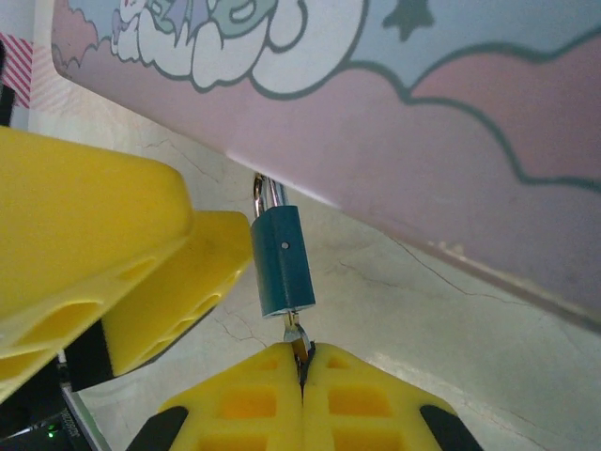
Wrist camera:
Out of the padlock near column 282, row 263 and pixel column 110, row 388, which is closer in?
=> It looks like the padlock near column 282, row 263 is nearer.
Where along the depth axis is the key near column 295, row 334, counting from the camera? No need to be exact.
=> That's 9 cm.
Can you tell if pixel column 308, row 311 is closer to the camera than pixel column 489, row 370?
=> No
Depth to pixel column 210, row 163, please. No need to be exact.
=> Its depth is about 19 cm.
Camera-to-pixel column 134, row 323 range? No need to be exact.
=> The depth is 12 cm.
